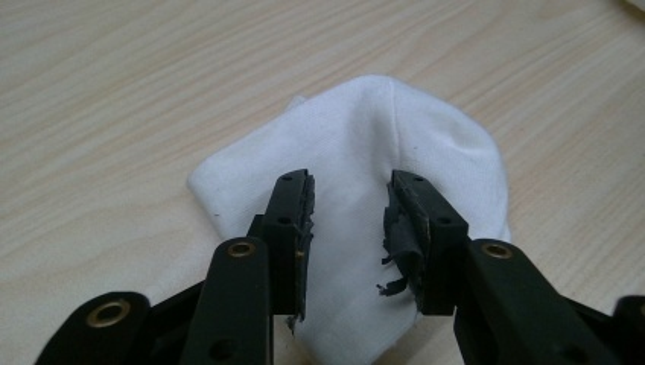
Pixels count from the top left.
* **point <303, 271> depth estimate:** 3.0 inches
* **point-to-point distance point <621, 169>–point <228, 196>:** 5.8 inches
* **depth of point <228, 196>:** 3.9 inches
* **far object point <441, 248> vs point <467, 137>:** point <467, 137>
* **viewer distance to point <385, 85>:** 4.0 inches
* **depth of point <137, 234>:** 4.4 inches
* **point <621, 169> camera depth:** 5.0 inches
